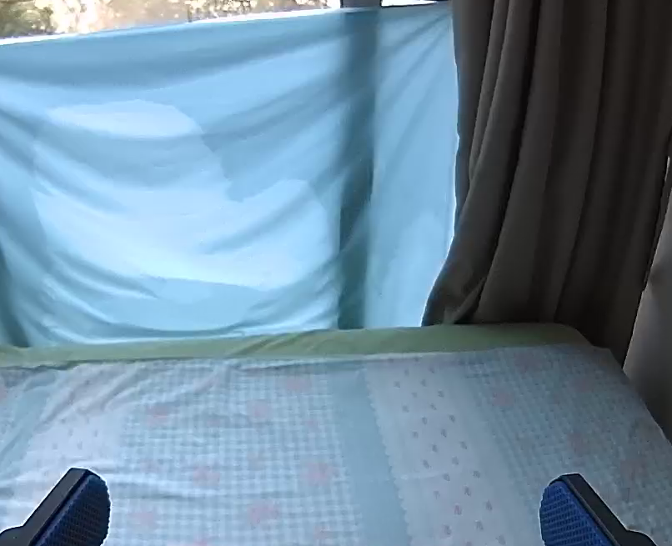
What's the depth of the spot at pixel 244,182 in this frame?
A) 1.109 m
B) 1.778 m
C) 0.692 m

A)

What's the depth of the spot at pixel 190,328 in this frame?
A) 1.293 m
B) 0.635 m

A)

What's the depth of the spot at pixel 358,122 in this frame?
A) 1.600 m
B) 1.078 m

B)

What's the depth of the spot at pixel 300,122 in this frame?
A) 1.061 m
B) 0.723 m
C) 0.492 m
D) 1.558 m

A)

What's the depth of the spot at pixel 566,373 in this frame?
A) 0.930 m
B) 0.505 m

A)

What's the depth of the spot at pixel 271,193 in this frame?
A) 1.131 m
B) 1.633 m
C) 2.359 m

A)

